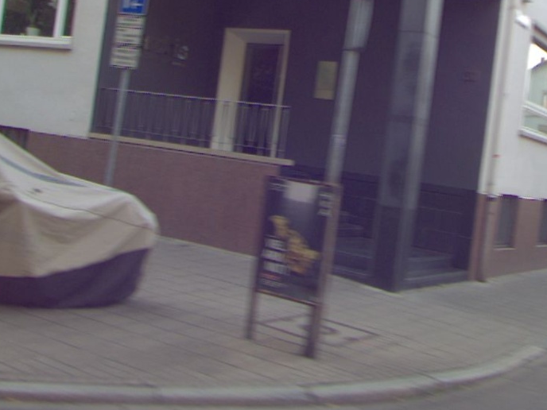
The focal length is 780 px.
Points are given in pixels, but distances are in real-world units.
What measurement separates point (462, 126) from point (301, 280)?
6.27 meters

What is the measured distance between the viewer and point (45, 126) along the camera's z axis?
42.2ft

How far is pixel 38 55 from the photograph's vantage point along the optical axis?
13.0 metres

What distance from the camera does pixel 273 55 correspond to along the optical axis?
15.9 m

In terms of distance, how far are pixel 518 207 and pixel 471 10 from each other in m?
3.37

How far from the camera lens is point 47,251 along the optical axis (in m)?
6.25

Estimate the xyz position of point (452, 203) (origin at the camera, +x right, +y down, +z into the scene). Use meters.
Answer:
(2.68, -0.01, 11.52)

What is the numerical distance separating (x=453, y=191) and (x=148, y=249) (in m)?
6.04

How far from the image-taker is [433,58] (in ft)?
30.8

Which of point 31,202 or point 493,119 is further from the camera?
point 493,119

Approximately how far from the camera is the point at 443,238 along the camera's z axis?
11.6 metres

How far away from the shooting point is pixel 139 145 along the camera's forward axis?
1166 centimetres

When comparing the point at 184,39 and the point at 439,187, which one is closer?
the point at 439,187

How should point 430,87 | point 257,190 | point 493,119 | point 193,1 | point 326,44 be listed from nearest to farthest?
point 430,87, point 257,190, point 493,119, point 326,44, point 193,1

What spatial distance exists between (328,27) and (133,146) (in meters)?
3.72

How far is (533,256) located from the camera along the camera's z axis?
1384cm

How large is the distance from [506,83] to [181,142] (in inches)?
226

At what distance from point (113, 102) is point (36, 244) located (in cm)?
669

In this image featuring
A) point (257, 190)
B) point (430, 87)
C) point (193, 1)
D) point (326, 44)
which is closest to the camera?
point (430, 87)

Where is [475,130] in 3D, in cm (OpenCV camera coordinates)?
(299, -106, 1132)

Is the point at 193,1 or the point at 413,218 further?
the point at 193,1

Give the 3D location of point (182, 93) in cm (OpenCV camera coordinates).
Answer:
(-156, -188, 1379)

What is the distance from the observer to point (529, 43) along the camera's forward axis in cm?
1220
